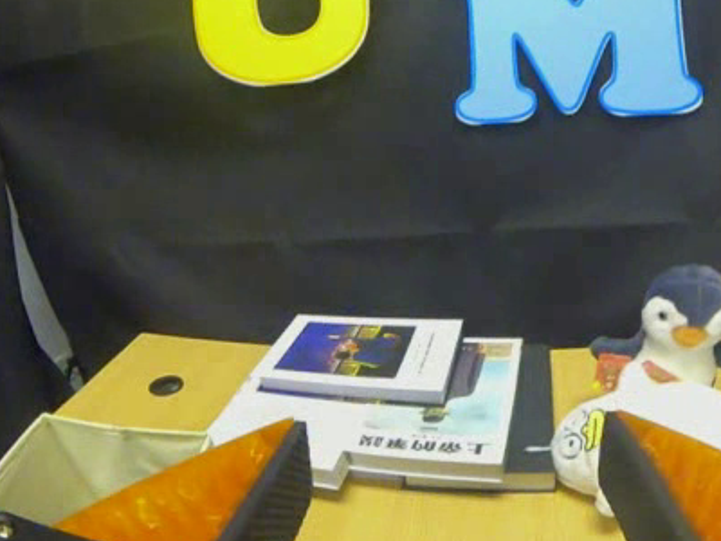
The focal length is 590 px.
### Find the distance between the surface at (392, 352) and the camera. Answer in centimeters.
The camera is 69.6 centimeters from the surface at (392, 352).

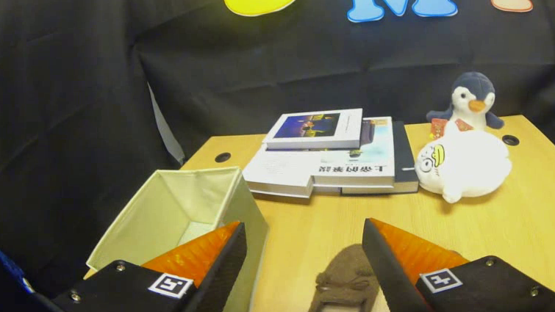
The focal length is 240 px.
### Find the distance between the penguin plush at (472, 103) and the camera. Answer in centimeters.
The camera is 35.9 centimeters from the penguin plush at (472, 103).

